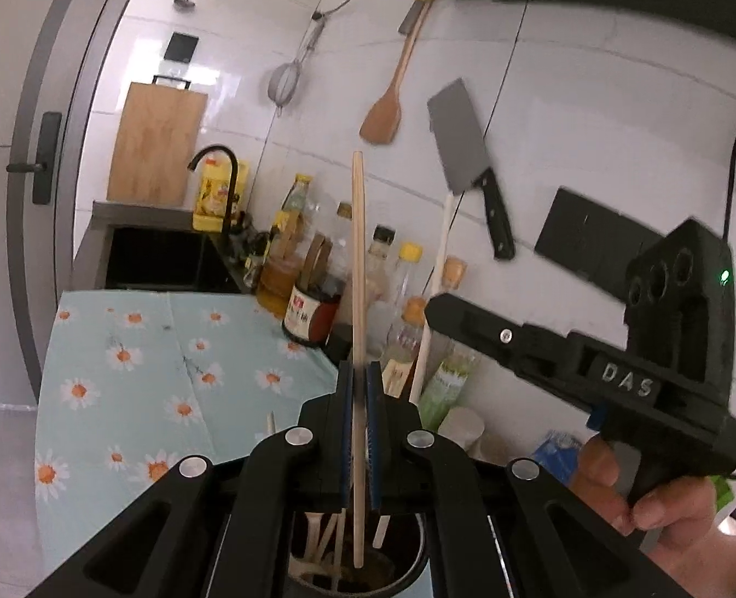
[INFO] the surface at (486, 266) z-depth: 43.3 centimetres
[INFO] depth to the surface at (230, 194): 86.8 centimetres
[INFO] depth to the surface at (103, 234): 67.2 centimetres
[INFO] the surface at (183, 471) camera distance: 6.1 centimetres
